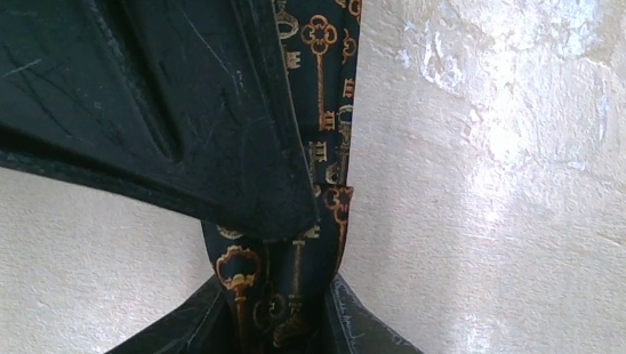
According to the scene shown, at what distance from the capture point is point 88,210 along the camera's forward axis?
0.15m

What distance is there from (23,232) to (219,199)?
9.5 centimetres

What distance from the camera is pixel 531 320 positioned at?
15.2cm

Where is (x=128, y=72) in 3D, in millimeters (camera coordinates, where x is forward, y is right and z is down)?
(80, -30, -17)

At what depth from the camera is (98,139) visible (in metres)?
0.08

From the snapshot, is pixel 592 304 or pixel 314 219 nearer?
pixel 314 219

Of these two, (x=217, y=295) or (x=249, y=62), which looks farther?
(x=217, y=295)

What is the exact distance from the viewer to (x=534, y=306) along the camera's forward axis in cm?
15.2

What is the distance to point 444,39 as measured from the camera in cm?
15.4

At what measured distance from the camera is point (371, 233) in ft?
0.50

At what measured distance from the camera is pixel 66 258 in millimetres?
154

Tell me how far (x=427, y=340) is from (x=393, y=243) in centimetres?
3.2

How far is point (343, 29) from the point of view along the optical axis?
5.65 inches

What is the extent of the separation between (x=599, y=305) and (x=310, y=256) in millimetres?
96

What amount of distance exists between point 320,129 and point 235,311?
57 mm

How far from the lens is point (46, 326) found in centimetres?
15.3

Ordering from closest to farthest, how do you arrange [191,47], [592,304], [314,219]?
1. [191,47]
2. [314,219]
3. [592,304]

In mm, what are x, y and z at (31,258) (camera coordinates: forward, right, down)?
(154, -90, 26)

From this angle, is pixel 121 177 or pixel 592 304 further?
pixel 592 304

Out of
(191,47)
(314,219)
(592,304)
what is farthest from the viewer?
(592,304)

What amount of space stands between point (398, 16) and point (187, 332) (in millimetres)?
113

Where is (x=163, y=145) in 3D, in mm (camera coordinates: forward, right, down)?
(87, -27, -6)

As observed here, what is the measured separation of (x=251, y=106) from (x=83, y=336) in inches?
4.29
